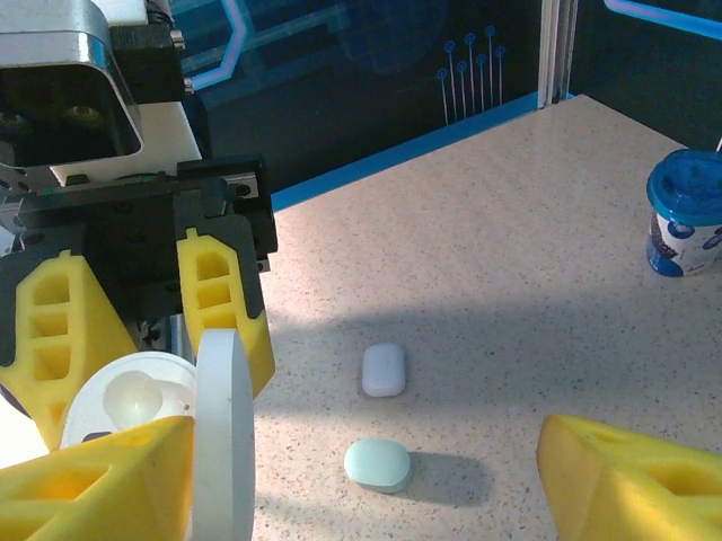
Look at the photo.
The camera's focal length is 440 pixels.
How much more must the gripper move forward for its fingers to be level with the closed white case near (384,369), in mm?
Around 296 mm
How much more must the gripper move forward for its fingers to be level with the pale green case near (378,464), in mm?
Around 201 mm
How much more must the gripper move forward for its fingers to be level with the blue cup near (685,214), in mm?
Around 322 mm
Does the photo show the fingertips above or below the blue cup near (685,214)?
Below
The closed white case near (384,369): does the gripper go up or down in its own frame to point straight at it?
Down
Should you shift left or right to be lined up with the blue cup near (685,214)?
Right
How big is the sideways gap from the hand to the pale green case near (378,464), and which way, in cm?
1.1 cm right
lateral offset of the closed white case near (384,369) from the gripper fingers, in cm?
1.9 cm right
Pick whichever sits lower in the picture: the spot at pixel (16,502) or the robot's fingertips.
The spot at pixel (16,502)
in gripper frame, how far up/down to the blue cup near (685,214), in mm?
57 mm down
